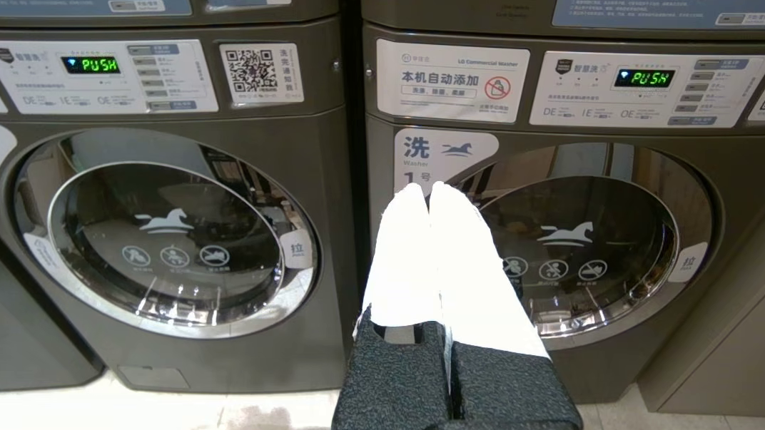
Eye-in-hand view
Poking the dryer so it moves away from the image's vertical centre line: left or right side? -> right
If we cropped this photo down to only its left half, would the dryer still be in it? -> yes
